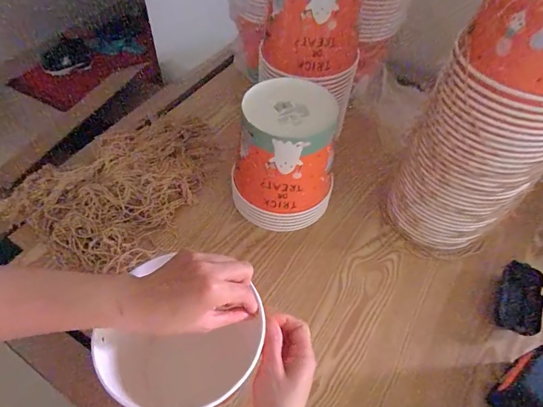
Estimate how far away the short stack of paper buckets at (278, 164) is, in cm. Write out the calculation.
Opposite edges: (295, 77), (275, 231)
Actual size ≈ 23.3 cm
Size in the image = √((295 − 275)² + (231 − 77)²) = 155 px
Focal length ≈ 360 px
Depth = focal length × actual size ÷ size in the image = 360 × 23.3 ÷ 155 = 54.1 cm
